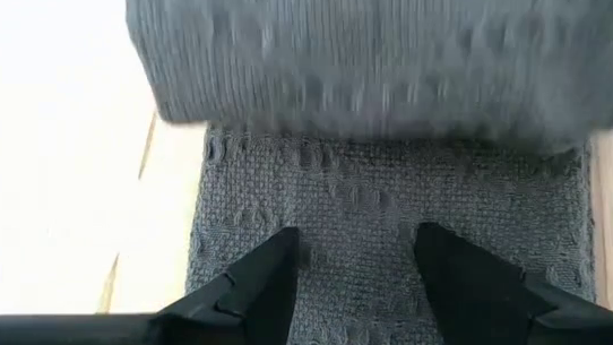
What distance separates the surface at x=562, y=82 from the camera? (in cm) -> 6.9 centimetres
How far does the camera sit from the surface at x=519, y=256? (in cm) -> 9.5 centimetres
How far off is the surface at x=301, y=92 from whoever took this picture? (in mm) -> 80 millimetres
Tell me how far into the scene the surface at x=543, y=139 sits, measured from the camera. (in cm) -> 8.0 centimetres
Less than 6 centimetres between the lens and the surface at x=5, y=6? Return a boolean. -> False
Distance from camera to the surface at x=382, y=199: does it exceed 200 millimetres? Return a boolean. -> False
